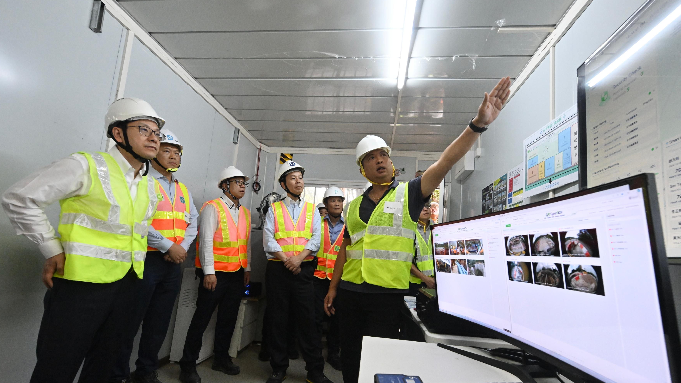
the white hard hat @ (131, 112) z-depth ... 150.1 centimeters
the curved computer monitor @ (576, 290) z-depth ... 75.0 centimeters
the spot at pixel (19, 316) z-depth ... 150.3 centimeters
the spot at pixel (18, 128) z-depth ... 147.5 centimeters
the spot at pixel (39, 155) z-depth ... 155.6 centimeters
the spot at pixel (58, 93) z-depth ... 161.6 centimeters
